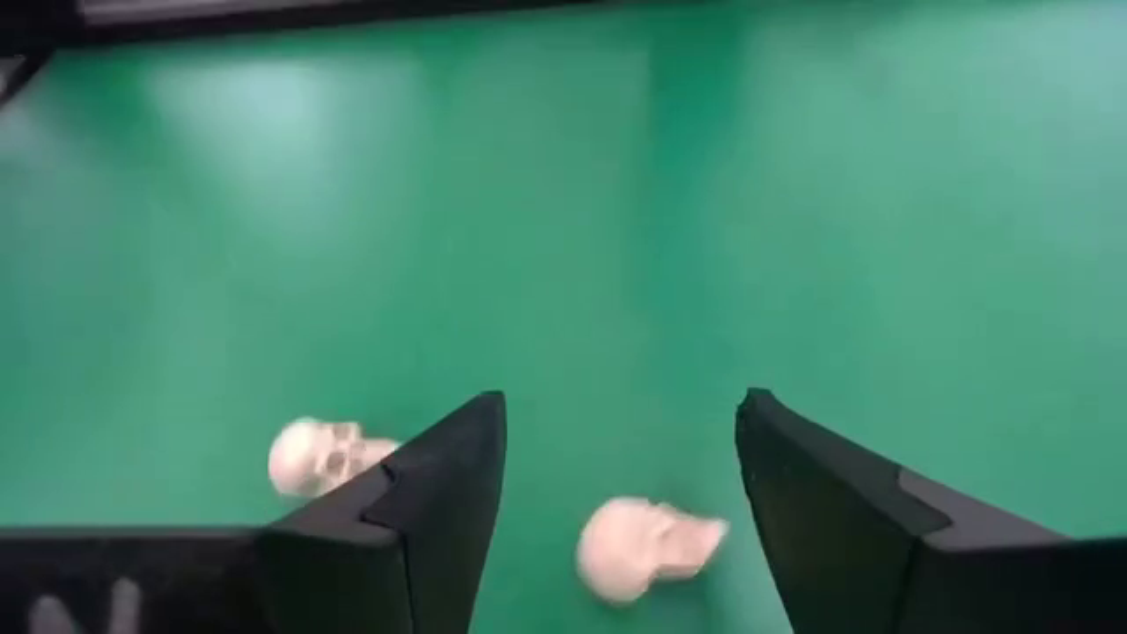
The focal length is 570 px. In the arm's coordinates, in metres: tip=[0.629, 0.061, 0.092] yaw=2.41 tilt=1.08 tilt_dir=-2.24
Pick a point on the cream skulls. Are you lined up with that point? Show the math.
Cream skulls: pixel (643, 541)
Where the gripper would land if lowered vertically: (625, 500)
Offset right in the image ~ 0.004 m
Offset up in the image ~ -0.010 m
Image right, in the arm's axes = (cos(yaw), sin(yaw)) = (cos(2.41), sin(2.41)) = (-0.744, 0.668)
Image up, in the arm's axes = (-sin(yaw), cos(yaw)) = (-0.668, -0.744)
Move = offset right * image right + offset up * image up = 0.004 * (-0.744, 0.668) + (-0.010) * (-0.668, -0.744) = (0.004, 0.010) m
New position = tip + move = (0.629, 0.061) + (0.004, 0.010) = (0.633, 0.071) m
Length of the move = sqrt(0.004**2 + 0.010**2) = 0.011 m
Lined up (within 0.02 m)? 0.011 < 0.02, so yes
